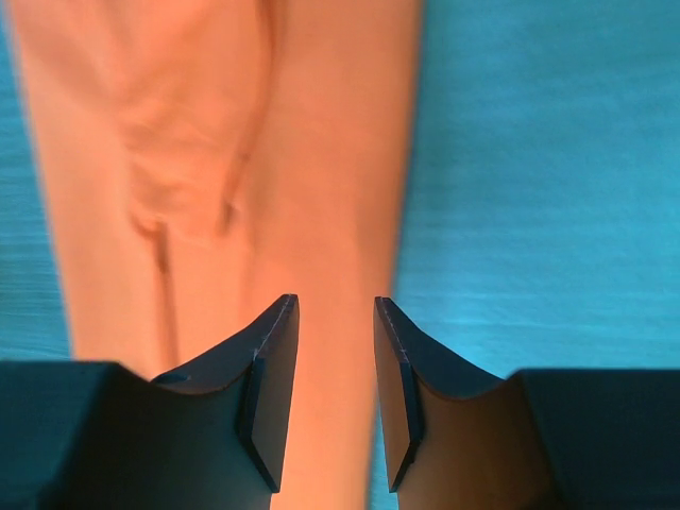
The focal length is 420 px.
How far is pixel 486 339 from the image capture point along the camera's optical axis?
21.0 centimetres

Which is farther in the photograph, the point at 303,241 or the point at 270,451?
the point at 303,241

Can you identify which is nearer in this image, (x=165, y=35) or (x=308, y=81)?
(x=308, y=81)

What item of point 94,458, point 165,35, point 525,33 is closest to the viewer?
point 94,458

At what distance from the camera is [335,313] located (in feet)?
0.761

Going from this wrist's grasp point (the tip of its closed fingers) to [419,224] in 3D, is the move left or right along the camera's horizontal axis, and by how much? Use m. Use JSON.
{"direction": "right", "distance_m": 0.041}

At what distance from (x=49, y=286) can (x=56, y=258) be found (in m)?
0.030

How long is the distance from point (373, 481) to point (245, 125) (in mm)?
226

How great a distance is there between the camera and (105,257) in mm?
273

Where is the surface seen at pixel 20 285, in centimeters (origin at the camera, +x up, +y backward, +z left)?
(-2.6, -34.5, 26.9)

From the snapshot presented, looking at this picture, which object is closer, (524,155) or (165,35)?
(524,155)

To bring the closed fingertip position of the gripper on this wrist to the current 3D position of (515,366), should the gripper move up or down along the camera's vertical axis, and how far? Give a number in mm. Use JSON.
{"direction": "down", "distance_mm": 38}

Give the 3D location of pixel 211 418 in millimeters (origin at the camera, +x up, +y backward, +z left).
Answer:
(-21, -52, 16)

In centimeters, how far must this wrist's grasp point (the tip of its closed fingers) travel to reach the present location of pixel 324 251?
7.7

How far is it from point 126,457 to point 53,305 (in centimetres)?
36.8

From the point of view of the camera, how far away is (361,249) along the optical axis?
0.218 metres

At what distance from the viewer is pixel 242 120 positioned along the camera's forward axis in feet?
0.701

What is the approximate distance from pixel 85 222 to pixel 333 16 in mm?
203

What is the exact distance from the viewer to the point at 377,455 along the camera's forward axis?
10.05 inches

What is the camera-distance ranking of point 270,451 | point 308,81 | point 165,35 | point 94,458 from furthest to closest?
point 165,35 > point 308,81 > point 270,451 > point 94,458

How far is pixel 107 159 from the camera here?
0.827 feet

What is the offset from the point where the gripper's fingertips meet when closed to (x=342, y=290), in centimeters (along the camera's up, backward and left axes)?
(-0.2, -7.7, -0.3)

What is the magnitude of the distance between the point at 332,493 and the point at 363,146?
21.8 cm

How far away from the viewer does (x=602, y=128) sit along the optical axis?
0.167 metres

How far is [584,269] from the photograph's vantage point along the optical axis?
0.604 feet

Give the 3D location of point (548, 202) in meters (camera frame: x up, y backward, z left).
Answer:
(0.023, -0.182, -0.091)

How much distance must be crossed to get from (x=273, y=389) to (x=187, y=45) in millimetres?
200
